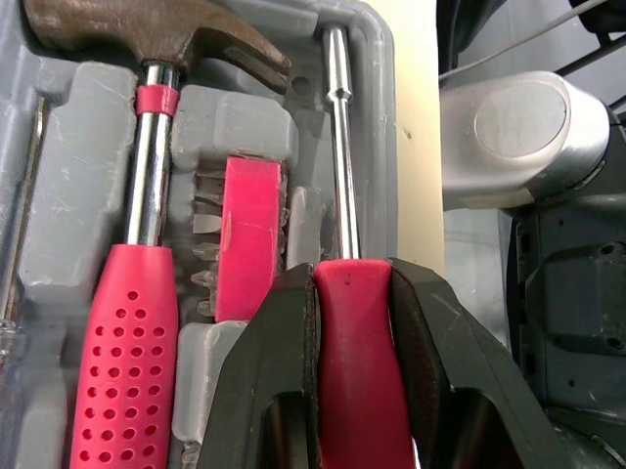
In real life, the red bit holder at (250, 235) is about 2 in long.
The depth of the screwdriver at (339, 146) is 5 in.
